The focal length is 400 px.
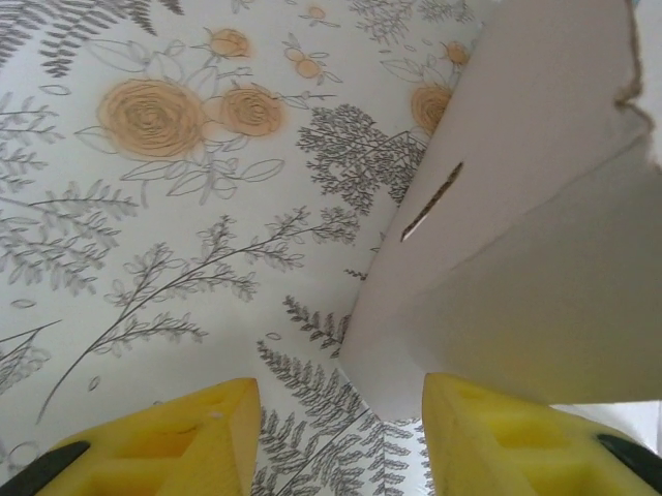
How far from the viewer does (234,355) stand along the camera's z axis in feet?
0.46

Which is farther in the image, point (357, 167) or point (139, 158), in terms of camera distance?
point (357, 167)

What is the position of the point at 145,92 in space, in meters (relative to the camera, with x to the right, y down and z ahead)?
(-0.079, -0.065, 0.167)

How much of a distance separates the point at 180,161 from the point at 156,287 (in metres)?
0.05

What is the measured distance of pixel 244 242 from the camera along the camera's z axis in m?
0.16

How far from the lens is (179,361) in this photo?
0.14 metres

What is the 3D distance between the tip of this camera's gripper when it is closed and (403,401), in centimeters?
4.1

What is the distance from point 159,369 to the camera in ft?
0.43

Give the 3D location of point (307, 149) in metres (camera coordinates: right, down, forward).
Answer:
(-0.012, -0.045, 0.184)

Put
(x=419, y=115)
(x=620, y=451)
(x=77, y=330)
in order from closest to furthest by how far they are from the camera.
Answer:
(x=620, y=451)
(x=77, y=330)
(x=419, y=115)

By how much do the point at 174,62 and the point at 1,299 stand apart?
0.382 ft

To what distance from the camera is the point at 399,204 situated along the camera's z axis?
18.9 centimetres

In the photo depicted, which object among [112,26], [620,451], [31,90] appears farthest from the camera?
[112,26]

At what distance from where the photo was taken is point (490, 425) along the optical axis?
7.0 centimetres

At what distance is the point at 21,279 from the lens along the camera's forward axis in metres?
0.13

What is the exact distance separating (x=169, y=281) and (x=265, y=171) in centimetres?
6.1

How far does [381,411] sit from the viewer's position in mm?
145

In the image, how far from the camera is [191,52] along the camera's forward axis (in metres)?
0.18

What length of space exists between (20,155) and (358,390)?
14.8cm

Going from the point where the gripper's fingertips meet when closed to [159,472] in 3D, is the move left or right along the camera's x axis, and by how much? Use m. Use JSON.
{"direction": "left", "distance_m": 0.027}

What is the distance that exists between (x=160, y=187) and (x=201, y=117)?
1.51 inches

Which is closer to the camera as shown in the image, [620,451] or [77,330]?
[620,451]

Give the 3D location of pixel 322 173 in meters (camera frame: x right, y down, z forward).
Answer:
(-0.006, -0.034, 0.182)

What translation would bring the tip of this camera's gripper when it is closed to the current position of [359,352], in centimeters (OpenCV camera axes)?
(0.6, 0.0, 3.8)

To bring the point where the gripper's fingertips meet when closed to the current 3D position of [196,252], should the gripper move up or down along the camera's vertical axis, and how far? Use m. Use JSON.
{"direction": "up", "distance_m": 0.033}

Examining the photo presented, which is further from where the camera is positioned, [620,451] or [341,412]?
[341,412]

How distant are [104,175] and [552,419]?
0.16 m
